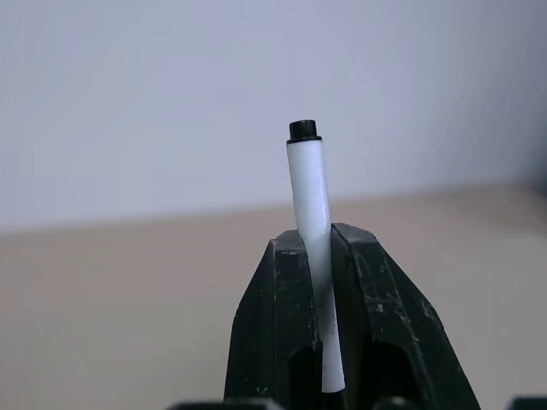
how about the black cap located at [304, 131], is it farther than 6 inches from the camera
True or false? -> false
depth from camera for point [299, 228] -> roughly 3.7 inches
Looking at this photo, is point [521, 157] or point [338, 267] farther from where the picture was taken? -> point [521, 157]
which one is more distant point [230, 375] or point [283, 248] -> point [283, 248]
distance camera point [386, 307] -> roughly 2.6 inches
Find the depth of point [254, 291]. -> roughly 2.8 inches
